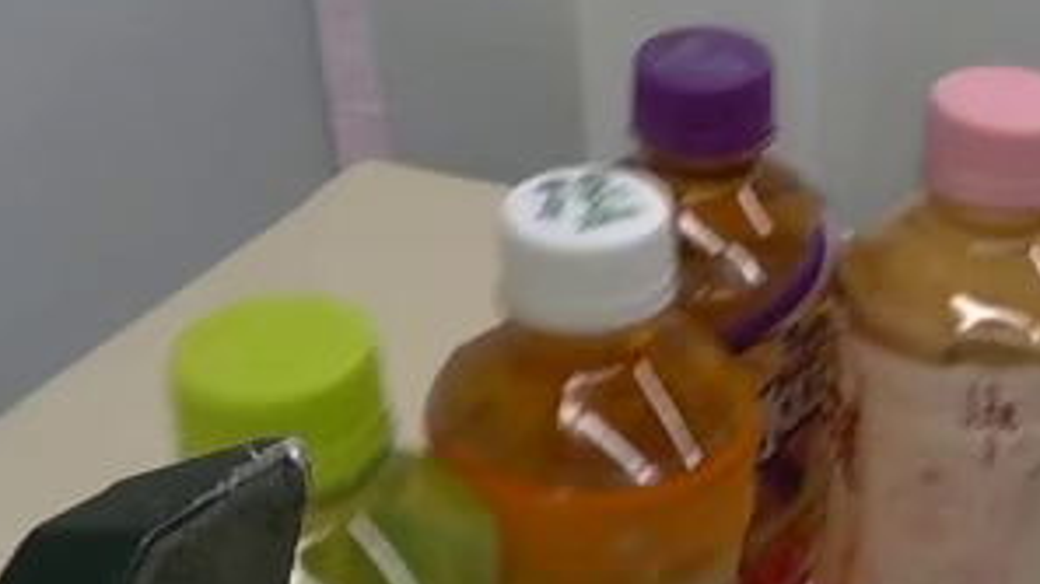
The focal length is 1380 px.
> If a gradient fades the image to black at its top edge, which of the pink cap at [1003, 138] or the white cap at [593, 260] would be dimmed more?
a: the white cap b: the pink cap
b
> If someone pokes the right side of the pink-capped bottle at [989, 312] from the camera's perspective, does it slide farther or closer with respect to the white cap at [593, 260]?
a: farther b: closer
b
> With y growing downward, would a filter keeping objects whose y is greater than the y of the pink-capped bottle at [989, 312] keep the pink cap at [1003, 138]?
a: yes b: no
b
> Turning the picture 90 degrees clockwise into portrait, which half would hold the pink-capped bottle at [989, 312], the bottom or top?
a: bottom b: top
a
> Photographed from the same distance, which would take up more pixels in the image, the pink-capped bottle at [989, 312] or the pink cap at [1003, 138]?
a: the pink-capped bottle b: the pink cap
a
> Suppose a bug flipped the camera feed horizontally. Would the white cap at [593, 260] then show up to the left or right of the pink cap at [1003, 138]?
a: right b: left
a
